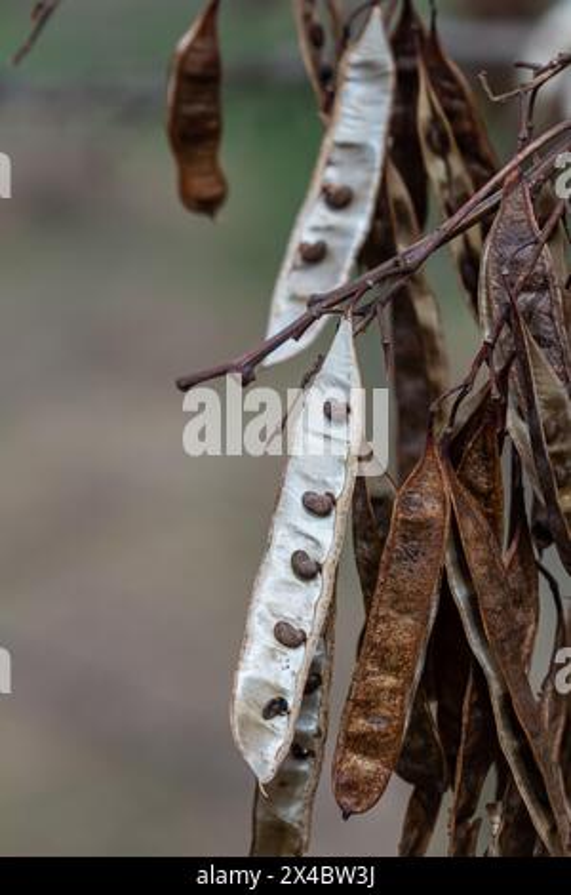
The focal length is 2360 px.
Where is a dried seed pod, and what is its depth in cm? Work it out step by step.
Location: (278, 579)
Opposite edges: (255, 774), (351, 324)
Size in pixels = √((351 - 255)² + (774 - 324)²) = 460 px
Physical size ≈ 7.4 cm
Distance from the camera = focal length · physical size / size in pixels = 2360 · 7.4 / 460 = 38.0 cm
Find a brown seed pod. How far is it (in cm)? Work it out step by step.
Location: (394, 640)
Opposite edges: (353, 812), (433, 442)
Size in pixels = √((433 - 353)² + (812 - 442)²) = 379 px
Physical size ≈ 6.1 cm
Distance from the camera = focal length · physical size / size in pixels = 2360 · 6.1 / 379 = 38.0 cm
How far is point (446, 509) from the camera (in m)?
0.380
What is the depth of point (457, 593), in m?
0.385
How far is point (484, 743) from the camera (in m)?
0.398
